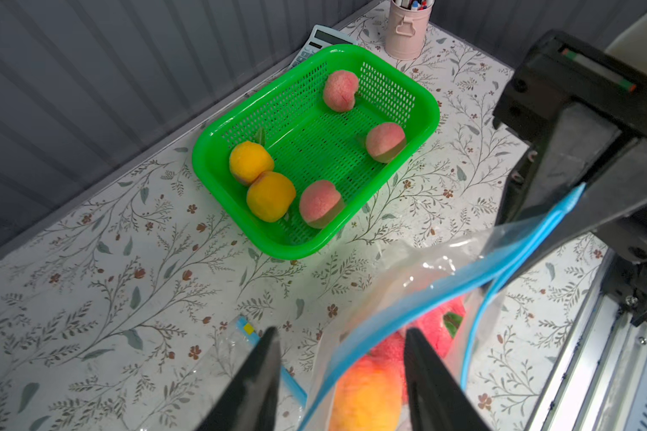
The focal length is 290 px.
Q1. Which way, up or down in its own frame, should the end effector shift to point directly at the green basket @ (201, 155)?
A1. It's down in the gripper's frame.

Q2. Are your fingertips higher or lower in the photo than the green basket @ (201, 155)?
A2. The fingertips are lower in the photo.

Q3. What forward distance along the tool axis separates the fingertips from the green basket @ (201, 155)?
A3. Around 0.341 m forward.

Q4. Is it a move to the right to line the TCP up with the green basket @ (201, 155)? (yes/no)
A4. No

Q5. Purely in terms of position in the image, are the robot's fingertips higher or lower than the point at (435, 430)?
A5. In the image, the robot's fingertips appear higher than the point at (435, 430).

